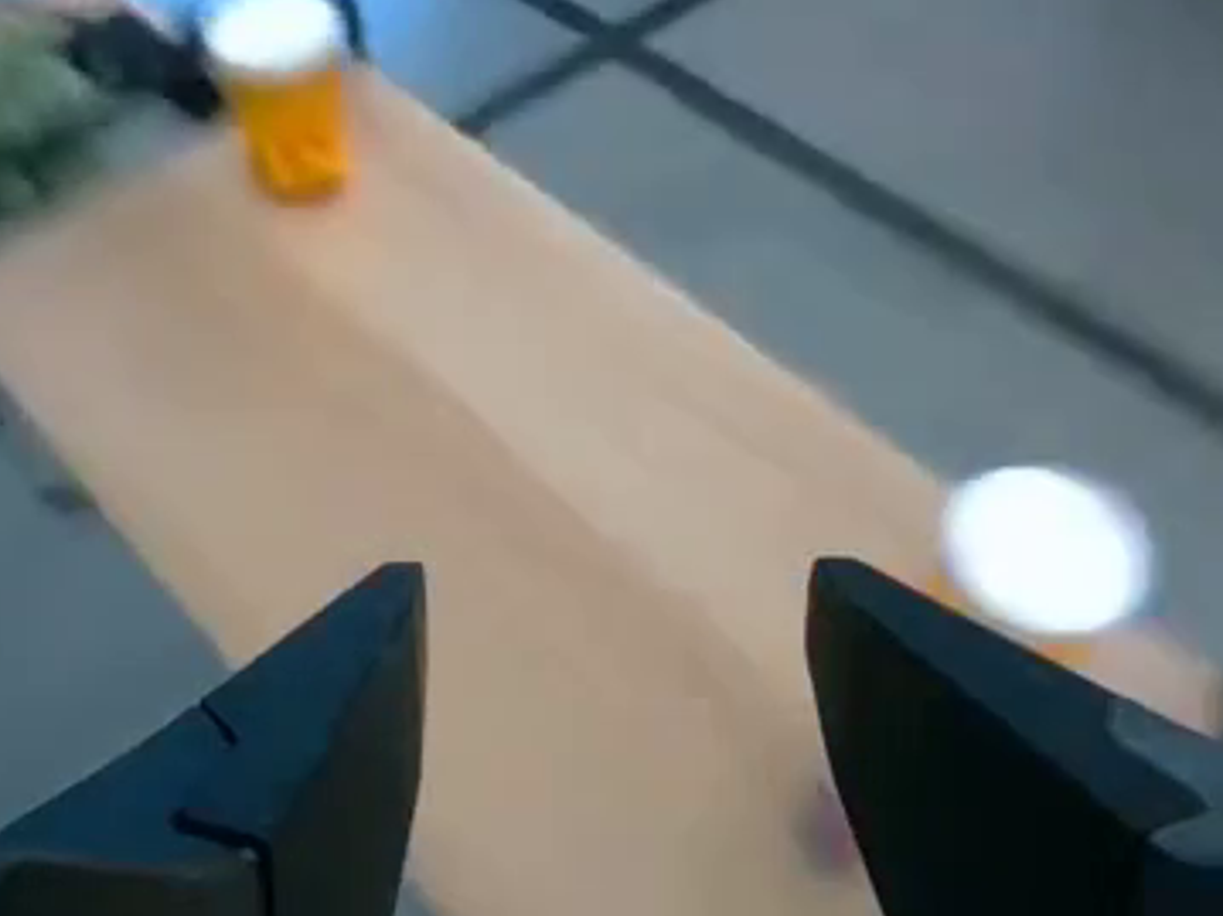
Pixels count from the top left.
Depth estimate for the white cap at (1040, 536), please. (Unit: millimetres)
Approximately 254 mm.
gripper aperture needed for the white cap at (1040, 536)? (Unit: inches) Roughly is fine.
I'd say 2 in.
